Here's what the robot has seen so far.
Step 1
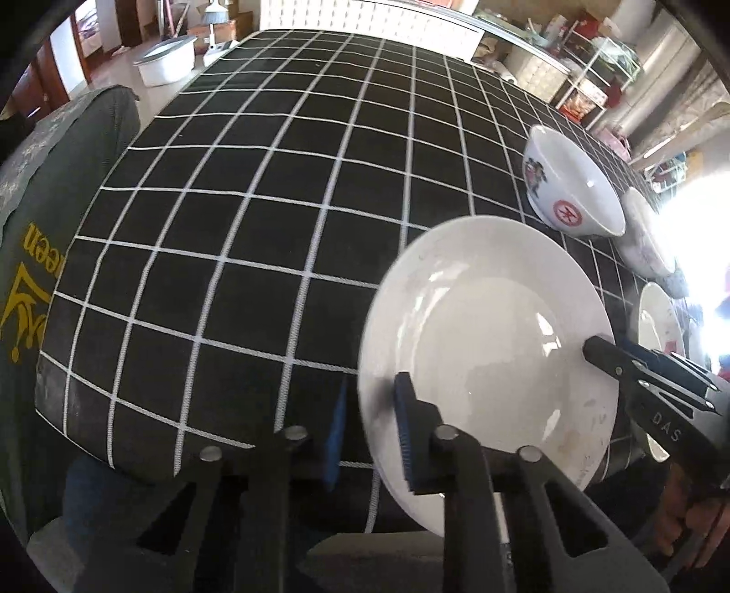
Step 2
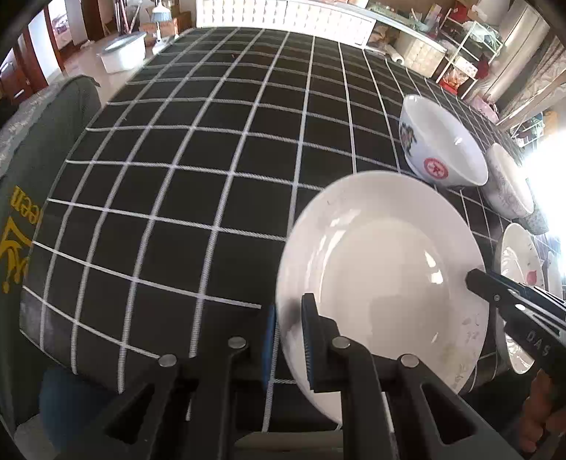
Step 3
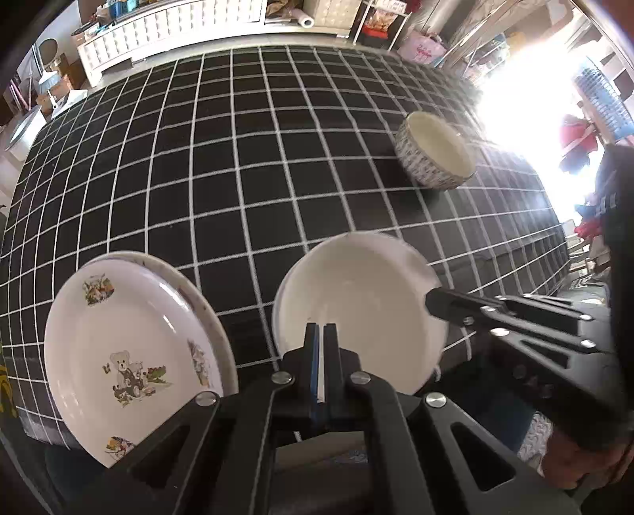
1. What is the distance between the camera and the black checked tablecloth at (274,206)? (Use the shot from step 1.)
15.6 cm
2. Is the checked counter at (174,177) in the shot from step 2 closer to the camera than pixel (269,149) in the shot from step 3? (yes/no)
yes
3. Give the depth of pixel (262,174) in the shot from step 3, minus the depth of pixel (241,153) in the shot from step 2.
5.4 cm
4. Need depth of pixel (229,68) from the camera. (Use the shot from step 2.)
23.1 cm
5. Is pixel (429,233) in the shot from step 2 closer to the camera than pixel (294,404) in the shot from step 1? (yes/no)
no
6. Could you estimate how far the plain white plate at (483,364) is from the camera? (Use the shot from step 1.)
14.3 cm
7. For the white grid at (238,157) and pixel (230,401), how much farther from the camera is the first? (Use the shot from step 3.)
16.3 cm
